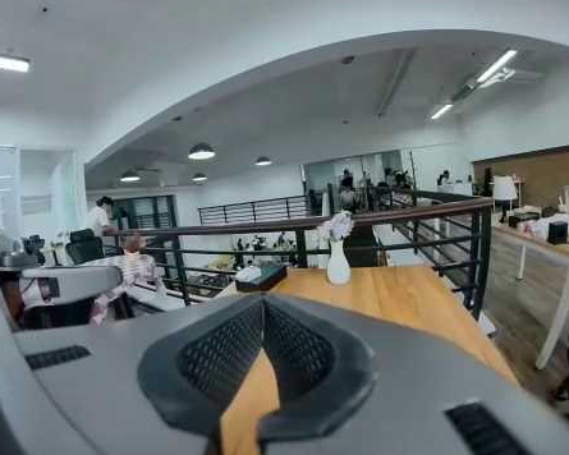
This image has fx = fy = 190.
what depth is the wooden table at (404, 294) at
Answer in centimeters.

Maybe 70.2 cm.

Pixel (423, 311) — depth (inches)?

Approximately 22.8 in.

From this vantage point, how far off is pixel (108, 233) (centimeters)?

215.0 cm from the camera.

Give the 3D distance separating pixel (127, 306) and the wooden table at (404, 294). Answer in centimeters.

About 231.3 cm, straight-line.

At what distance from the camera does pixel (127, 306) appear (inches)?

Approximately 62.4 in.

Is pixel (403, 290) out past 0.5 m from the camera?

Yes

